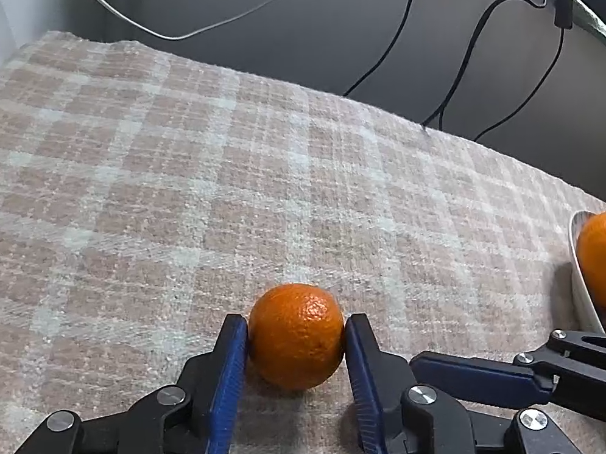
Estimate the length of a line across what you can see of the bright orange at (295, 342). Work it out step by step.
Actual size ~ 3.7 cm
Edge pixels: (295, 283), (295, 392)
Apparent size = 392 - 283 = 109 px
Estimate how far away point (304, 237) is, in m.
0.18
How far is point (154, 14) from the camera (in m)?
0.34
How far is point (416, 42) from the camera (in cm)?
37.5
